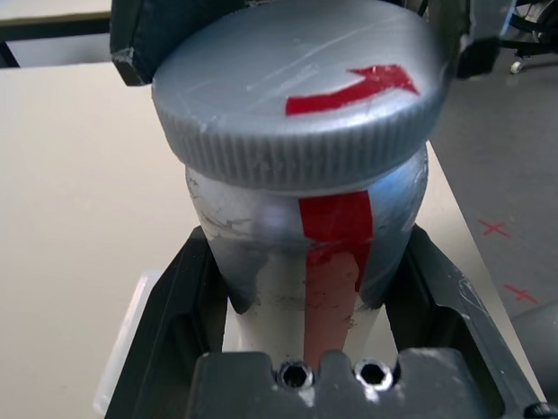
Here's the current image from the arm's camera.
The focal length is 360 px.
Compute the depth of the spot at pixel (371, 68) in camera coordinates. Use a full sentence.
The distance from the camera to the spot at pixel (371, 68) comes out to 6.6 centimeters.
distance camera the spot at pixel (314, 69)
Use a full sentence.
From the viewpoint of this photo, the spot at pixel (314, 69) is 6.8 centimeters away.
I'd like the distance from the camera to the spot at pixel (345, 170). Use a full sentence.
The depth of the spot at pixel (345, 170) is 6.3 centimeters.
